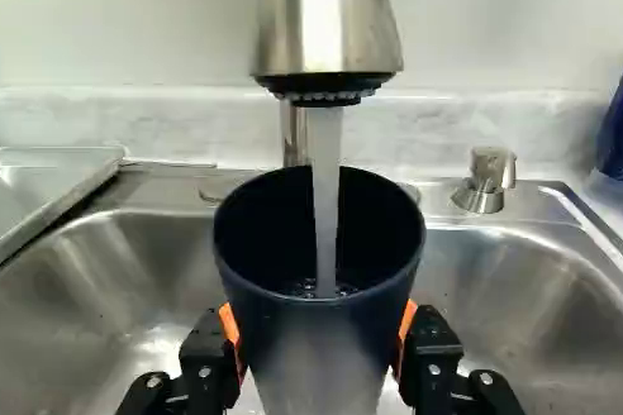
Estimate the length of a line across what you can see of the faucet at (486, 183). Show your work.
Physical size ≈ 6.8 cm
Opposite edges: (474, 212), (501, 148)
Apparent size = √((501 − 474)² + (212 − 148)²) = 69 px
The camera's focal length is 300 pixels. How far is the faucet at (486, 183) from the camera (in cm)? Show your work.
Distance = focal length × physical size ÷ apparent size = 300 × 6.8 ÷ 69 = 29.6 cm
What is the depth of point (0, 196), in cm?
44.0
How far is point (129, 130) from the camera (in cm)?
42.0
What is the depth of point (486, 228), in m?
0.307
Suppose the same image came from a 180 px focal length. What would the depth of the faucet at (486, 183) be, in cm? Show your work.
Distance = focal length × physical size ÷ apparent size = 180 × 6.8 ÷ 69 = 17.7 cm
